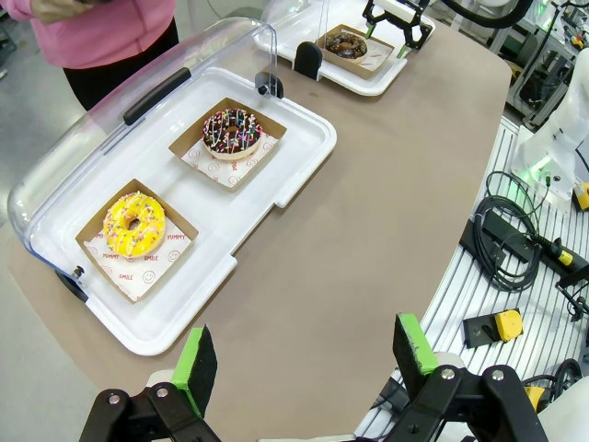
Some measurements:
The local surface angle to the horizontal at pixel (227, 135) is 8°.
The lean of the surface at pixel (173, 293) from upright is 89°.
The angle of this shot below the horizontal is 64°.
